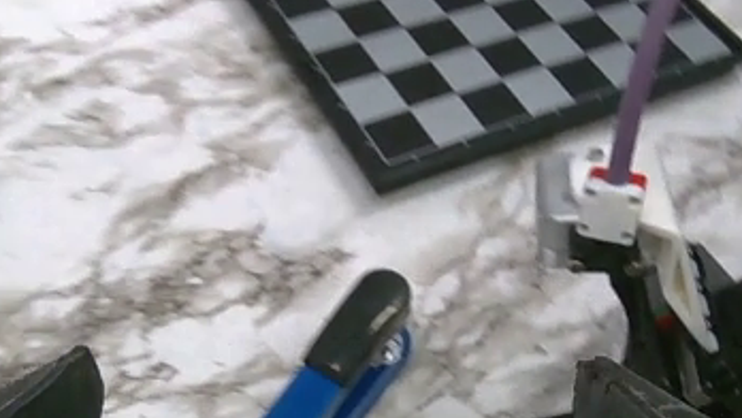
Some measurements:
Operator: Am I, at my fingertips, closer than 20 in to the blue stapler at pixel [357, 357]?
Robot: yep
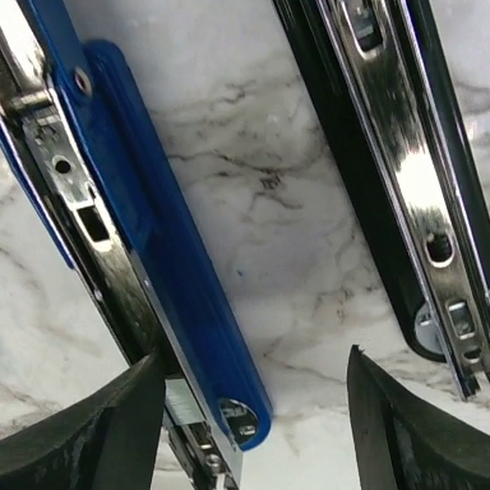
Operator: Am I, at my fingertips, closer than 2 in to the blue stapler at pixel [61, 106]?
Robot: nope
